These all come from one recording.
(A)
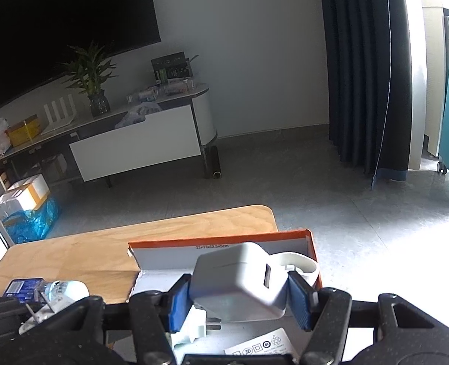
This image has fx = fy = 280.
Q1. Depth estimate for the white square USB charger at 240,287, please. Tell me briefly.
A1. Its depth is about 100 mm.

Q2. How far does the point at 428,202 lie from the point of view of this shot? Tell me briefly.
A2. Depth: 904 mm.

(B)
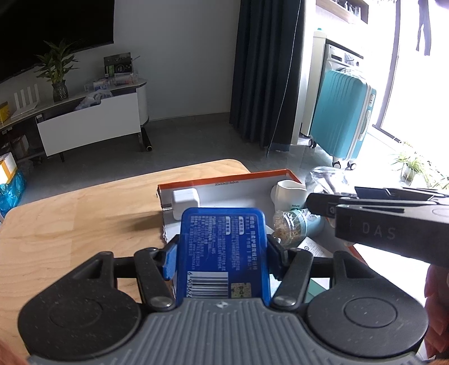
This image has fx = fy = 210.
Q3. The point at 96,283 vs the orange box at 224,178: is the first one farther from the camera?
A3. no

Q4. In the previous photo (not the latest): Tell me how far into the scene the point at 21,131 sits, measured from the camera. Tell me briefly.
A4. Approximately 1319 mm.

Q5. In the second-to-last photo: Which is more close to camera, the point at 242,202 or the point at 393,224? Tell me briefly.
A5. The point at 393,224 is closest.

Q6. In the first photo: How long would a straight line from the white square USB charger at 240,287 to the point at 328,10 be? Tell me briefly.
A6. I get 1446 mm.

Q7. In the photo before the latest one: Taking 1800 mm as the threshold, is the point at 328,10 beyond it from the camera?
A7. no

